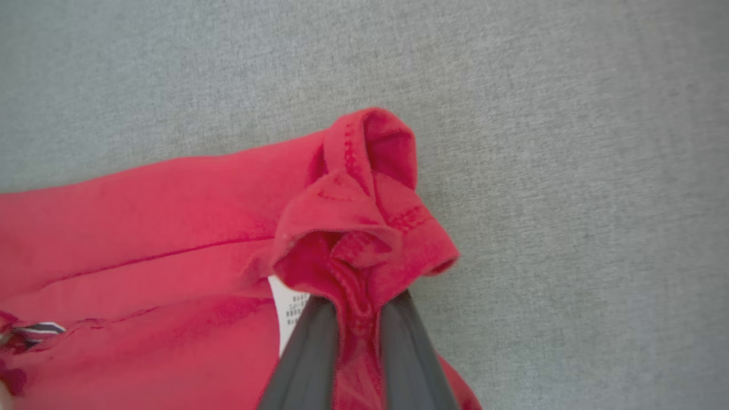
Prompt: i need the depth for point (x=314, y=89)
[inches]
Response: It's about 5.3in away.

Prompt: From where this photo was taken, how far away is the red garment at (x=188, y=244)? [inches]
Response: I'd say 4.8in.

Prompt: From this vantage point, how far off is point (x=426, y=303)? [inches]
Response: About 4.8in.

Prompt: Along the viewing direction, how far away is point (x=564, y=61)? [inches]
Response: About 4.7in.

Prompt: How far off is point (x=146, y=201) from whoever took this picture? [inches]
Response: About 4.8in from the camera.

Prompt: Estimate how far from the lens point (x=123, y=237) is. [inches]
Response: Looks like 5.0in.

